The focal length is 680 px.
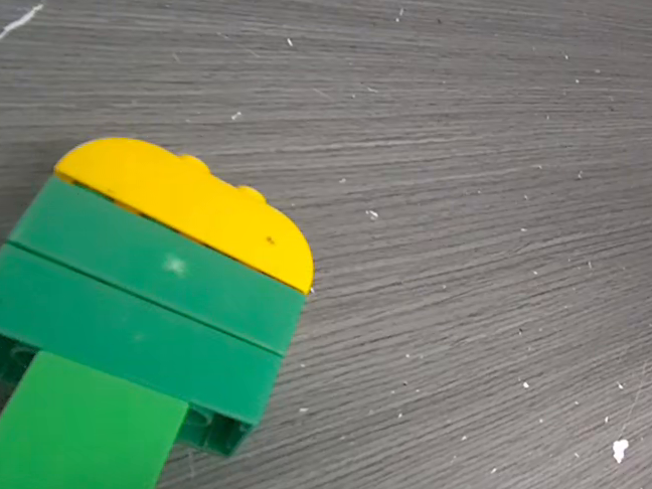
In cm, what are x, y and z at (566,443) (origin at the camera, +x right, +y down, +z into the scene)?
(9.0, 7.1, 24.2)

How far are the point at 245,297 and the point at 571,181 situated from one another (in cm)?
18.3

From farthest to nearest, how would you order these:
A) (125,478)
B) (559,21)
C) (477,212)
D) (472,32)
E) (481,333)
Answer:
1. (559,21)
2. (472,32)
3. (477,212)
4. (481,333)
5. (125,478)

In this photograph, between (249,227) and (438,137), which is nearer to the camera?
(249,227)

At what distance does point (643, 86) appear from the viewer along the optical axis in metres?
0.374

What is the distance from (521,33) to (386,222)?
14.8 centimetres

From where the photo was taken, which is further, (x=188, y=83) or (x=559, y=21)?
(x=559, y=21)

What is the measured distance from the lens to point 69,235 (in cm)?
18.8

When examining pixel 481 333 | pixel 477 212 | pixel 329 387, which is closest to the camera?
pixel 329 387

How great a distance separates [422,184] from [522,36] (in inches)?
4.76

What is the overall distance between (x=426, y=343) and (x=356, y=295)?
2.9 centimetres

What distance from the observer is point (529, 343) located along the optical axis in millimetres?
259

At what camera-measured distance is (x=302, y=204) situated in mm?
255

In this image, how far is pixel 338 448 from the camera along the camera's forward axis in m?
0.216

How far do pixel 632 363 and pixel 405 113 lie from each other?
13.9cm

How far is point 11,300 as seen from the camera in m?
0.177

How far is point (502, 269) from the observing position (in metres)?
0.272

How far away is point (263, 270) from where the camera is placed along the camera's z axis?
199 millimetres

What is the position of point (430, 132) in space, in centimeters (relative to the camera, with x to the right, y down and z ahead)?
(4.5, -4.4, 29.3)

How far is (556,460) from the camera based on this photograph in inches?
9.34

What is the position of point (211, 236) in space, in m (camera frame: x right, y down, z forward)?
(-0.026, -0.001, 0.199)

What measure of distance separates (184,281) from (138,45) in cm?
10.2

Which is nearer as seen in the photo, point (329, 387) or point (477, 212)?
point (329, 387)
